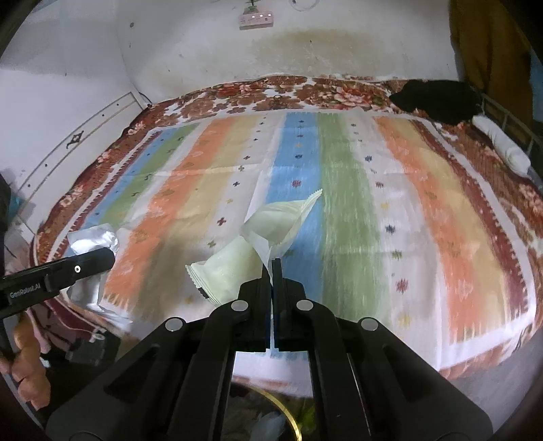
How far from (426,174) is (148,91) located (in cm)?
162.4

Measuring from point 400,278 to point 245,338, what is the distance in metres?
0.31

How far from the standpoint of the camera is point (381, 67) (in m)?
0.79

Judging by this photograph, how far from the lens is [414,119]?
2.144ft

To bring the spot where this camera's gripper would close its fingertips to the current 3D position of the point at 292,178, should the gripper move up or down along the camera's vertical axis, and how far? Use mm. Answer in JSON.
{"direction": "up", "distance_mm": 120}

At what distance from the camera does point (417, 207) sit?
35.9 centimetres

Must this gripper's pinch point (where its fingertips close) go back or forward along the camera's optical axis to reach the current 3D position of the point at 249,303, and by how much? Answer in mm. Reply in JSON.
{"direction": "back", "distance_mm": 49}

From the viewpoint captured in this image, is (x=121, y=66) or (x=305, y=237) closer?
(x=305, y=237)

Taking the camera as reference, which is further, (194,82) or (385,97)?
(194,82)

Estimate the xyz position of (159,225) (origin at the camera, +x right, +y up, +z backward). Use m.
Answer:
(-0.251, -0.025, -0.432)

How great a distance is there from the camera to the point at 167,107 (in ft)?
3.50

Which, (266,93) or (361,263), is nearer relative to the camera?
(361,263)

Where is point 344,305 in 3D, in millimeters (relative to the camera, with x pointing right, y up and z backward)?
(107, -129, -262)

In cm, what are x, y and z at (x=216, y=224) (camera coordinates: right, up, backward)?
(-10.5, -1.9, -41.0)

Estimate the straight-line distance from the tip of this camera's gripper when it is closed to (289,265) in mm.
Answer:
200

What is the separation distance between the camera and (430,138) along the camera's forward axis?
552mm

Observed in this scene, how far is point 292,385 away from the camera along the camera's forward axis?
0.21m

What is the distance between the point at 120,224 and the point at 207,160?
31.4cm

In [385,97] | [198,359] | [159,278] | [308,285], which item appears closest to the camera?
[198,359]

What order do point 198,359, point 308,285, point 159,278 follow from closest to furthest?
point 198,359
point 308,285
point 159,278

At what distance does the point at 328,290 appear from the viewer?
28.3 cm

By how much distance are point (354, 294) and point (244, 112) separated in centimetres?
82.1

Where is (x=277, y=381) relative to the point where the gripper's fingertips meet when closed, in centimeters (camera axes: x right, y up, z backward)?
(1.0, -18.3, -8.0)

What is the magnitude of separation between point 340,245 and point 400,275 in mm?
117

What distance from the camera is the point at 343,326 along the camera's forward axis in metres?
0.07

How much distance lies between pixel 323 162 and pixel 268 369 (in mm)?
457

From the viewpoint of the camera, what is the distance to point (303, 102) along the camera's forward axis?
0.82m
